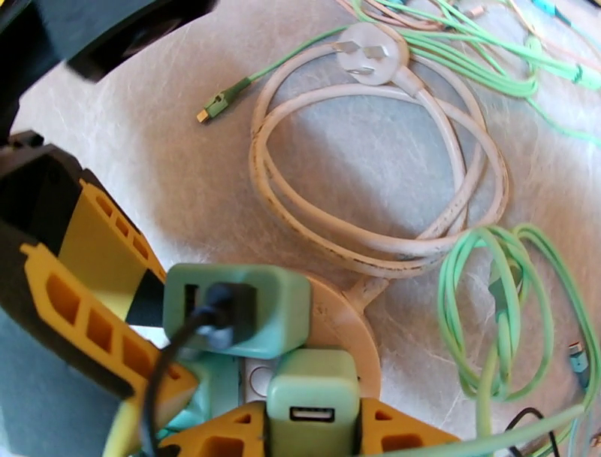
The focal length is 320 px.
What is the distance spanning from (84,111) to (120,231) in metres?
0.196

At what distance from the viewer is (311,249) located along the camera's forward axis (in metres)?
0.157

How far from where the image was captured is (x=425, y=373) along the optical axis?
145 mm

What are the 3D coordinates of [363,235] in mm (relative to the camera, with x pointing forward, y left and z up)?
(149, -25, 5)

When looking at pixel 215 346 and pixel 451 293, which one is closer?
pixel 215 346

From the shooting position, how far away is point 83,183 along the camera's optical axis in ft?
0.297

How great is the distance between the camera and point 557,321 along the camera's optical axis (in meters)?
0.133

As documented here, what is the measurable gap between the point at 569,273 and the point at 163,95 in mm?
283

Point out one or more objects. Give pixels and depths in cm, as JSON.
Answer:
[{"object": "round cream socket", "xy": [342, 331], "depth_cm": 12.3}, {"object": "green charger plug", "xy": [311, 399], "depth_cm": 7.7}]

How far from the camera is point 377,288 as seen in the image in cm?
15.1

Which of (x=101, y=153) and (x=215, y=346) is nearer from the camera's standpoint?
(x=215, y=346)

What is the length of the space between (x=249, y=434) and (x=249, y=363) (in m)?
0.044

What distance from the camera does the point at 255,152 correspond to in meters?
0.162

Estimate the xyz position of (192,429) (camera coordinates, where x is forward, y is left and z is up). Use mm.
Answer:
(67, 30, -47)

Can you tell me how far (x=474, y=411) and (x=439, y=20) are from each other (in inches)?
8.96

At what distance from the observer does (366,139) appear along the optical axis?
0.520 ft

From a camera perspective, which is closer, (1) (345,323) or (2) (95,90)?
(1) (345,323)

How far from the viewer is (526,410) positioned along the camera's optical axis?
0.430 ft
